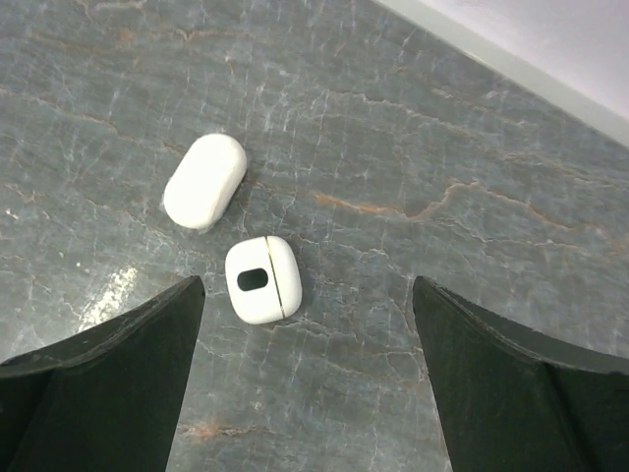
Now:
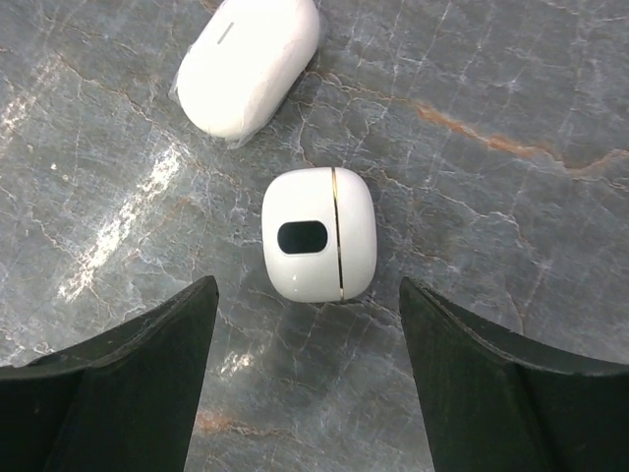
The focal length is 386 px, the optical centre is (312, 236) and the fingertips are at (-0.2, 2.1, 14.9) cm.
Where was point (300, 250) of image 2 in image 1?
[252, 288]
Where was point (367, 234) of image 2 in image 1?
[292, 273]
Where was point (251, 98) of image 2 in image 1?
[210, 203]
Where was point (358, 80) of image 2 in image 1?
[274, 183]
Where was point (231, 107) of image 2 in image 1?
[199, 209]
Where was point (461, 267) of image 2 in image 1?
[358, 287]
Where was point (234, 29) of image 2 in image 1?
[195, 164]
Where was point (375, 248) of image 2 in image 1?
[299, 281]
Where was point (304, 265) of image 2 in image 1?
[256, 297]
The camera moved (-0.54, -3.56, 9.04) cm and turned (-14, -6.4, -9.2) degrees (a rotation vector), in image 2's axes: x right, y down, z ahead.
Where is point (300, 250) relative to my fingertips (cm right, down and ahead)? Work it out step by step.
Match in image 1: (252, 288)
Lens distortion: small
With the camera's turn undone = (252, 288) rotated by (14, 6.4, 9.2) degrees = (296, 187)
Parallax in y = 187 − 250 = -63 px
Pixels from centre = 187 − 236 = -49 px
Depth = (focal length × move down − pixels from centre × move ahead) ÷ parallax = (386 × (-3.56) − (-49) × 9.04) ÷ (-63) = (-1374.16 − (-442.96)) ÷ (-63) = -931.2 ÷ (-63) = 14.8 cm
Right of the camera = (x − centre x) × depth ÷ focal length = (300 − 312) × 14.8 ÷ 386 = -0.5 cm
Down from the camera = (y − centre y) × depth ÷ focal length = (250 − 236) × 14.8 ÷ 386 = 0.5 cm
From the fingertips = (right, down, depth) − fingertips = (-0.5, 0.5, 14.8) − (-0.2, 2.1, 14.9) = (-0.3, -1.6, -0.1) cm
Between the fingers? maybe
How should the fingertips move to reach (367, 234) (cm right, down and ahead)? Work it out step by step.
Match in image 1: (292, 273)
Lens distortion: small
With the camera's turn undone = (292, 273) rotated by (14, 6.4, 9.2) degrees = (337, 178)
Parallax in y = 178 − 234 = -56 px
Pixels from centre = 178 − 236 = -58 px
Depth = (focal length × move down − pixels from centre × move ahead) ÷ parallax = (386 × (-3.56) − (-58) × 9.04) ÷ (-56) = (-1374.16 − (-524.32)) ÷ (-56) = -849.84 ÷ (-56) = 15.2 cm
Right of the camera = (x − centre x) × depth ÷ focal length = (367 − 312) × 15.2 ÷ 386 = 2.2 cm
Down from the camera = (y − centre y) × depth ÷ focal length = (234 − 236) × 15.2 ÷ 386 = -0.1 cm
From the fingertips = (right, down, depth) − fingertips = (2.2, -0.1, 15.2) − (-0.2, 2.1, 14.9) = (2.4, -2.2, 0.3) cm
Between the fingers? no
